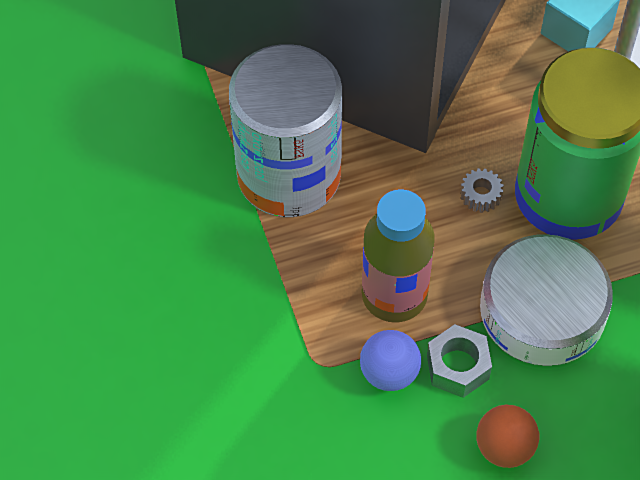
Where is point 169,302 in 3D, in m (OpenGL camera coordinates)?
(-0.103, -0.043, -1.047)

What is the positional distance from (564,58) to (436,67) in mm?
86

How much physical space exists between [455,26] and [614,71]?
0.619ft

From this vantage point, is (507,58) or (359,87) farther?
(507,58)

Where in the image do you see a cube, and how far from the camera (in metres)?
[578, 22], 1.112 metres

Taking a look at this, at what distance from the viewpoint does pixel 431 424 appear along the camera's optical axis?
1.002 metres

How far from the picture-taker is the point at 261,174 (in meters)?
1.031

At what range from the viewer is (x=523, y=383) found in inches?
39.98

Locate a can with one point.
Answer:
(287, 129)

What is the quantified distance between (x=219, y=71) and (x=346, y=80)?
115 mm

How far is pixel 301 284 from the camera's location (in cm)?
105.1

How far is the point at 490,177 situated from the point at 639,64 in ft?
0.487

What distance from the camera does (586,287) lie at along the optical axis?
1009 mm

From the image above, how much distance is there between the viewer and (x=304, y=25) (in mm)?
1039

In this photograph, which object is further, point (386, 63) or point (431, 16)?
point (386, 63)

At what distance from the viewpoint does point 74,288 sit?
105.2cm

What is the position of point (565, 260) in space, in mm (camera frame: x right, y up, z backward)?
(163, -14, -1019)

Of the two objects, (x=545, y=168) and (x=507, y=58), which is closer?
(x=545, y=168)

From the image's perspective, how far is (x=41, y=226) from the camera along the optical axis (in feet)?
3.532
